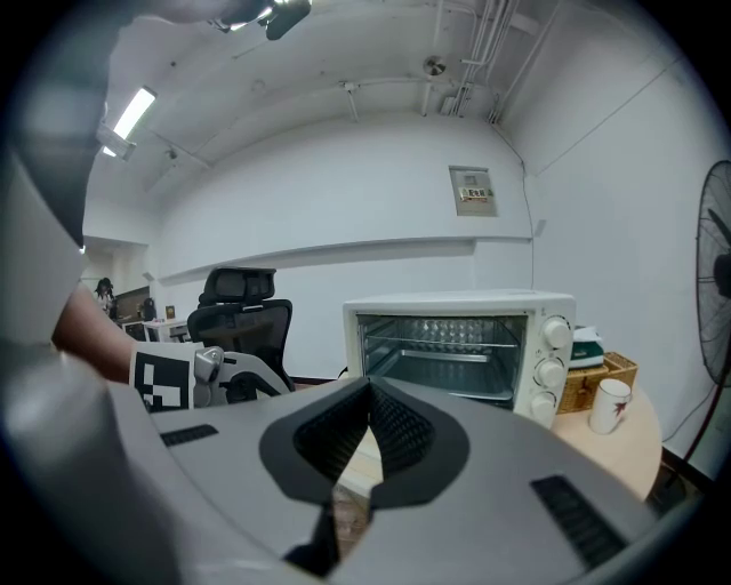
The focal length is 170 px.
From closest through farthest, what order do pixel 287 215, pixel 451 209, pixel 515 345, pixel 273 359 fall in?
pixel 515 345
pixel 273 359
pixel 451 209
pixel 287 215

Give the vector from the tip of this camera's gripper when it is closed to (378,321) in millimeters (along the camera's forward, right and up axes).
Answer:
(322, 33, -19)

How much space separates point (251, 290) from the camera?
2.207 ft

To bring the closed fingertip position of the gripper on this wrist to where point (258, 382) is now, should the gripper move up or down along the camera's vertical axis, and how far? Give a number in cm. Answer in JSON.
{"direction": "down", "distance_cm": 6.1}

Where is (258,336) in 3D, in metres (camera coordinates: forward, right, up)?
(0.760, -0.545, -0.217)

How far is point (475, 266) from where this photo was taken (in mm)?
1448

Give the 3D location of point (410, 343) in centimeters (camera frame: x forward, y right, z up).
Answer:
(54.6, 13.9, -16.6)

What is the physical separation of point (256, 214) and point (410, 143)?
183.0cm

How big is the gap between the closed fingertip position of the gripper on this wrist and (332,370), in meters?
1.861

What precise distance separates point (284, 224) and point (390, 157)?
4.157 feet

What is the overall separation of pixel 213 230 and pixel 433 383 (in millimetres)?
2800

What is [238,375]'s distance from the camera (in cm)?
16.5

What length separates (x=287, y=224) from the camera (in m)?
1.607

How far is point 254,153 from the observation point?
1627 mm

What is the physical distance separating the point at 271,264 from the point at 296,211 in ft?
2.108

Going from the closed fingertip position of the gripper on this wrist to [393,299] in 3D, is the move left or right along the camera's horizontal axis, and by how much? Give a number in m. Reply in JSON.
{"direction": "right", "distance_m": 0.057}

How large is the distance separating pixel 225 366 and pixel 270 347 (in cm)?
80.7

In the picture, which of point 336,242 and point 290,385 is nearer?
point 290,385

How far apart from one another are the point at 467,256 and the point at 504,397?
5.143 feet

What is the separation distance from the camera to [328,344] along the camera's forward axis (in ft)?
5.703

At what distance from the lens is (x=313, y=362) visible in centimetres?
177.2

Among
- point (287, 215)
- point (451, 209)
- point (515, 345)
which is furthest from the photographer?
point (287, 215)

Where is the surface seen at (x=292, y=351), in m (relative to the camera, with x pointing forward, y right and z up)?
(1.796, -0.848, -0.658)

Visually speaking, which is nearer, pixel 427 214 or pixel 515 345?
pixel 515 345

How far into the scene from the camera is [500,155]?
4.249ft

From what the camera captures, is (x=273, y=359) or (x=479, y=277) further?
(x=479, y=277)

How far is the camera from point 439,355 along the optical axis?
1.598 feet
